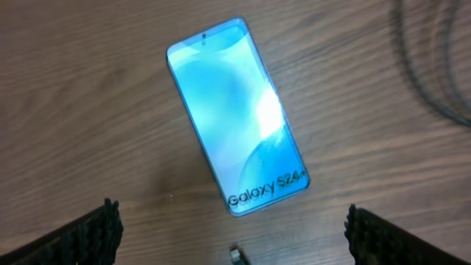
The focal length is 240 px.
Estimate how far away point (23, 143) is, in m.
0.218
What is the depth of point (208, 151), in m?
0.203
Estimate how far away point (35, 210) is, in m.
0.219
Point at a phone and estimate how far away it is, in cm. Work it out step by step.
Location: (223, 79)
Edges: (203, 31), (273, 201)
Span in the image = sqrt((273 - 203)^2 + (201 - 31)^2) = 184 px
Real span ≈ 15.6 cm
Distance = focal length * real span / span in the image = 240 * 15.6 / 184 = 20.3 cm
